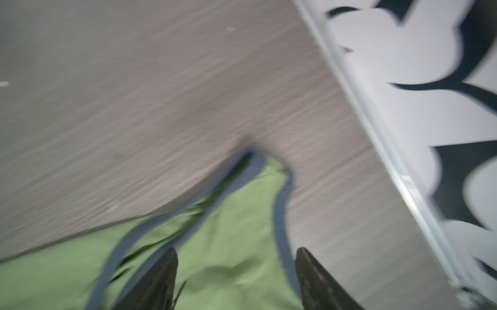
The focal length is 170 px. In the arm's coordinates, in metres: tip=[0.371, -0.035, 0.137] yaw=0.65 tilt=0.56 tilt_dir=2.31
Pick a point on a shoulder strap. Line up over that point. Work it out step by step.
Shoulder strap: pixel (242, 203)
Going straight down, the gripper lands at: (249, 209)
Error right in the image ≈ -0.009 m
Error up in the image ≈ 0.005 m
Image right, in the arm's axes = (cos(yaw), sin(yaw)) = (cos(0.65), sin(0.65)) = (0.796, 0.605)
Image up, in the arm's axes = (-sin(yaw), cos(yaw)) = (-0.605, 0.796)
Move = error right × image right + error up × image up = -0.009 × (0.796, 0.605) + 0.005 × (-0.605, 0.796) = (-0.010, -0.001) m
New position = tip + move = (0.371, -0.035) + (-0.010, -0.001) = (0.361, -0.036) m
Distance to move = √((-0.010)² + (-0.001)²) = 0.010 m
Already lined up (within 0.02 m)? 0.010 < 0.02, so yes
